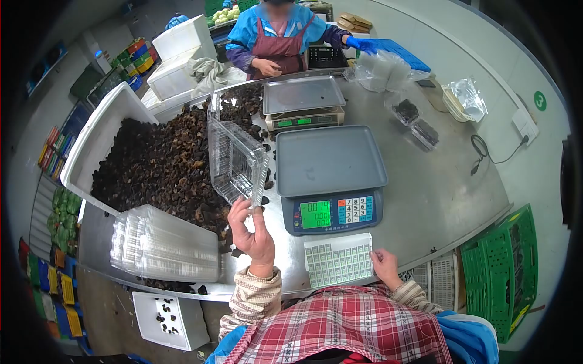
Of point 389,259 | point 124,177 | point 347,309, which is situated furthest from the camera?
point 124,177

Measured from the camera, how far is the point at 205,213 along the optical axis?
1.937 ft

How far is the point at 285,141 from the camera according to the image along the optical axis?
618 millimetres

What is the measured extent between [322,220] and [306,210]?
0.058m

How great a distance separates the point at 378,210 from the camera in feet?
1.828

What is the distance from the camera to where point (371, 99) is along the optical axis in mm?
923

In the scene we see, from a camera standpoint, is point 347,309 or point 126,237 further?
point 126,237

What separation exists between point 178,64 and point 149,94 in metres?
0.991

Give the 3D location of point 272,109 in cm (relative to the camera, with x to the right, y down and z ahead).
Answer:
(-7.7, -30.2, 73.0)

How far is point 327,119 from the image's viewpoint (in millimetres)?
746

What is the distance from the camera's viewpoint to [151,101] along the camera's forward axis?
1647 mm

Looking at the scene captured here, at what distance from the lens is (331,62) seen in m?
1.874

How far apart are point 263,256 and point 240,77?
5.823 feet

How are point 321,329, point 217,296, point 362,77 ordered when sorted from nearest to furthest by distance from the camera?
point 321,329
point 217,296
point 362,77

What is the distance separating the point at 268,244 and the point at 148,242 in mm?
281

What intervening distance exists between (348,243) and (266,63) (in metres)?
0.803

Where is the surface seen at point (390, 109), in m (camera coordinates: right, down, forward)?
(0.488, -0.360, 0.773)

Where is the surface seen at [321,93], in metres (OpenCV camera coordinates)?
(0.136, -0.396, 0.755)

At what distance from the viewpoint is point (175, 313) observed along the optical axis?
3.495 feet

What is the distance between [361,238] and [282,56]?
0.978 m

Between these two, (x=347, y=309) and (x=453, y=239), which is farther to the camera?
(x=453, y=239)

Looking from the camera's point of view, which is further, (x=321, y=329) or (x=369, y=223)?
(x=369, y=223)

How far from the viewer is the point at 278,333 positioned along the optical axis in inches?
7.71
